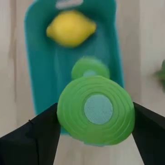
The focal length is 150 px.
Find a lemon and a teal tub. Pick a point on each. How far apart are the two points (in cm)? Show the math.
Lemon: at (70, 28), depth ≈ 17.8 cm
Teal tub: at (70, 59), depth ≈ 21.7 cm
Gap across the image ≈ 3.2 cm
Depth gap = 21.7 - 17.8 = 3.9 cm
Distance = √(gap across the image² + depth gap²) = √(3.2² + 3.9²) = 5.0 cm
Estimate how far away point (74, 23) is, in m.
0.179
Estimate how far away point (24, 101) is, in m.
0.232
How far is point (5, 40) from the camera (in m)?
0.237
